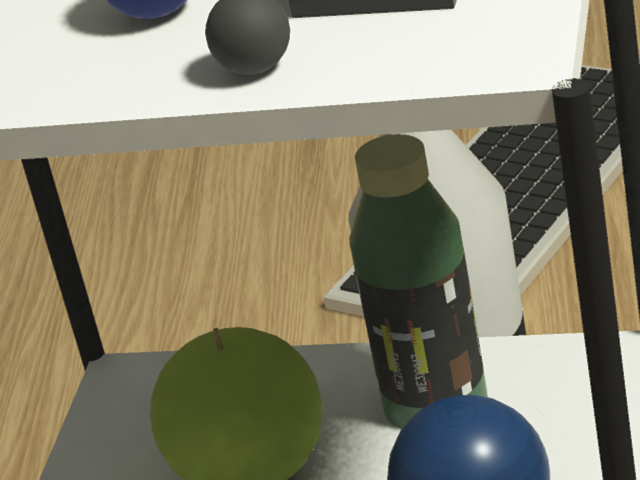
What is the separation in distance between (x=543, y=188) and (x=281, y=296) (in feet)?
0.706

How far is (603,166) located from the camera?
4.978 feet

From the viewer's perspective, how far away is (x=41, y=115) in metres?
0.687

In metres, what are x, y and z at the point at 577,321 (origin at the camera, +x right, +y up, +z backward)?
(0.179, -0.057, -1.381)

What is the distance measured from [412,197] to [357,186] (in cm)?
74.4

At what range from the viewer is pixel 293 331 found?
1.432 meters

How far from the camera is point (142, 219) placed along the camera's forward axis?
1.601 m

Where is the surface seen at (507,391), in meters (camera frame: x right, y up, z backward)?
(0.086, -0.069, -0.910)

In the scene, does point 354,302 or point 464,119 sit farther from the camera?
point 354,302

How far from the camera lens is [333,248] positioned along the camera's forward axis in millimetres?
1514

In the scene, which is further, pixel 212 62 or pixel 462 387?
pixel 462 387

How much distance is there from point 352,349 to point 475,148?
63.0 centimetres

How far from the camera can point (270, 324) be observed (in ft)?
4.739

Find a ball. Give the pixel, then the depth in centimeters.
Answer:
(247, 34), 66.5 centimeters

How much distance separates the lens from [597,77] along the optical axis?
1.627 metres

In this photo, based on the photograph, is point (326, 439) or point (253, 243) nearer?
point (326, 439)

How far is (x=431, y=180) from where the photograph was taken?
106.1cm

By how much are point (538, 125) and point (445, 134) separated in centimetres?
52.4
